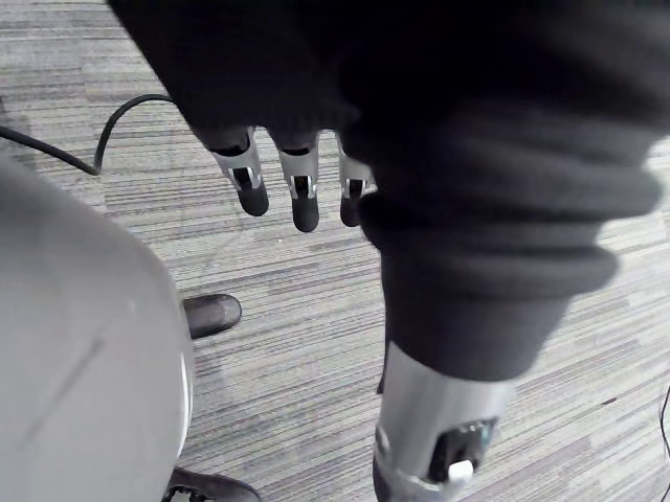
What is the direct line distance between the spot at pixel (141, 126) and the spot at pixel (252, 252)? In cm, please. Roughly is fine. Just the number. 28
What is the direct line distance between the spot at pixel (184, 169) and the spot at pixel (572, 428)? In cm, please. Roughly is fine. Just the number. 97
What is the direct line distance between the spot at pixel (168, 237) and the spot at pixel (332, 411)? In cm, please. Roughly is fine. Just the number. 41
